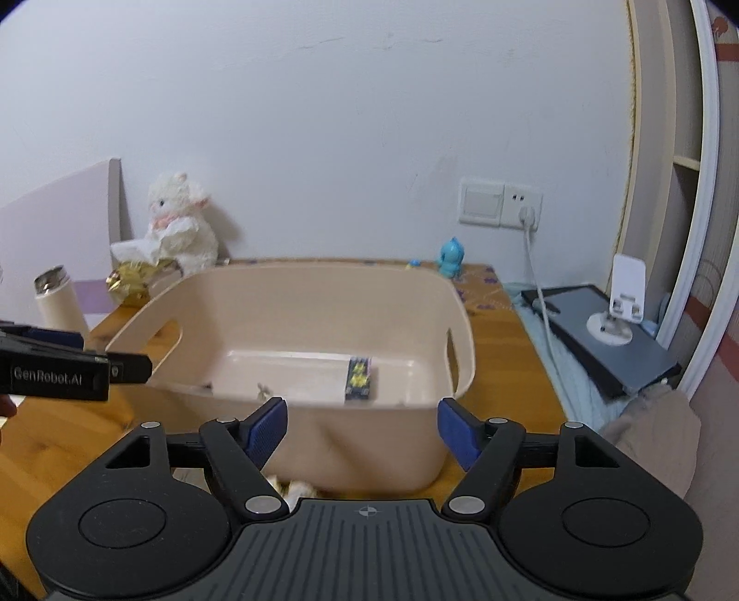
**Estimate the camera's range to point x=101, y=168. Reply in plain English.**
It's roughly 585 mm from the lens.

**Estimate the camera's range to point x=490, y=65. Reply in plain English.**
It's roughly 480 mm from the lens.

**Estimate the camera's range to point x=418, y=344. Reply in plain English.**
It's roughly 382 mm from the lens.

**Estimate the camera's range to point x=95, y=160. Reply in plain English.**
It's roughly 610 mm from the lens.

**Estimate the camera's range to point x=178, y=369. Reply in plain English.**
It's roughly 339 mm from the lens.

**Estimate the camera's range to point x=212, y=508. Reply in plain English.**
It's roughly 53 mm from the lens.

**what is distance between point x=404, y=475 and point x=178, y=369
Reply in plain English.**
My estimate is 263 mm.

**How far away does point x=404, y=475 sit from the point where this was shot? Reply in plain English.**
Its depth is about 232 mm.

